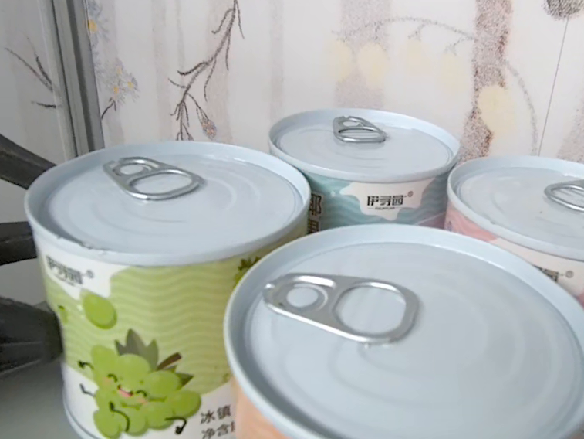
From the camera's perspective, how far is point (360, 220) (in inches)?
7.03

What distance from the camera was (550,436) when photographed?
0.078 m

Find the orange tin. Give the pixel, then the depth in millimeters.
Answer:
(412, 342), 102 millimeters

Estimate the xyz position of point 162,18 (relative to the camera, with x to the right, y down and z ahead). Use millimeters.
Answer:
(-137, -211, 619)

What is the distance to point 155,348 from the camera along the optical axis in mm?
139

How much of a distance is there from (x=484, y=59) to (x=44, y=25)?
0.569 metres

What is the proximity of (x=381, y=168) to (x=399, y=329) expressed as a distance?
0.287 ft

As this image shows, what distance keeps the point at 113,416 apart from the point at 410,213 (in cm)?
10.6

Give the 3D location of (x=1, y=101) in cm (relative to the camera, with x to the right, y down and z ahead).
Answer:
(-34.4, -13.5, 70.9)

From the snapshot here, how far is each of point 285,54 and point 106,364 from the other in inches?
16.20

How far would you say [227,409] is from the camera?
0.152 meters

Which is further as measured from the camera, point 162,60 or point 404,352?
point 162,60

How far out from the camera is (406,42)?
1.357 feet

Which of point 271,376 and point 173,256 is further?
point 173,256

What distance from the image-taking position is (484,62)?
1.221ft

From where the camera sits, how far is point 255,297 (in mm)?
115

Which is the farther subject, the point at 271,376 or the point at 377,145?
the point at 377,145

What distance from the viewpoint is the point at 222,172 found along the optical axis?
174 millimetres
